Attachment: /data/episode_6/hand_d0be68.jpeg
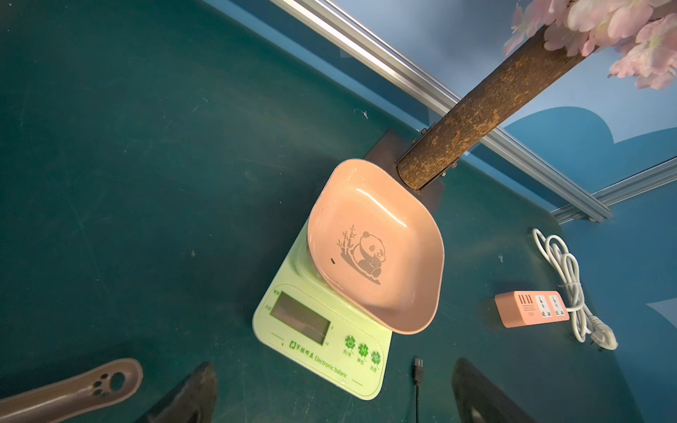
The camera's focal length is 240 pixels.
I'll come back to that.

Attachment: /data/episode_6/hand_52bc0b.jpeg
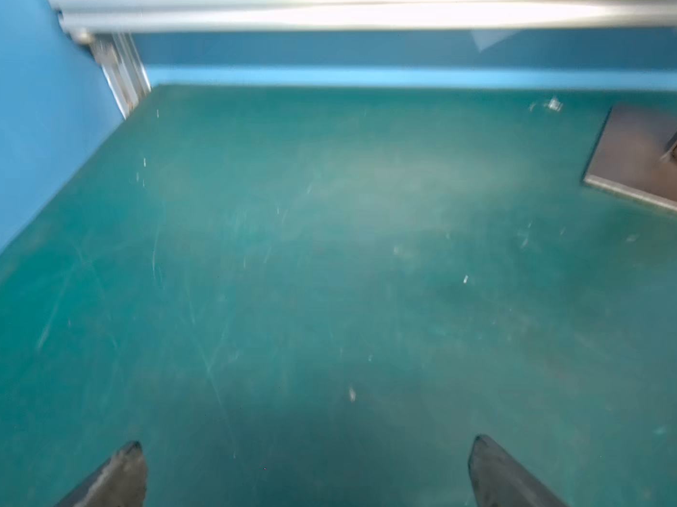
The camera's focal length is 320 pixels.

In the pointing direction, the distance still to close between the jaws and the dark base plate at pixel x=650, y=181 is 17.3 cm.
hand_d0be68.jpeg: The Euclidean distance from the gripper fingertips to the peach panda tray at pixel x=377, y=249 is 16.2 cm.
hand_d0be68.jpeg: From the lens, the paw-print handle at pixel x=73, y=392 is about 13.3 cm away.
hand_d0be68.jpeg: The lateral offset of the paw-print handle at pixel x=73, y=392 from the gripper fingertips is 14.8 cm left.
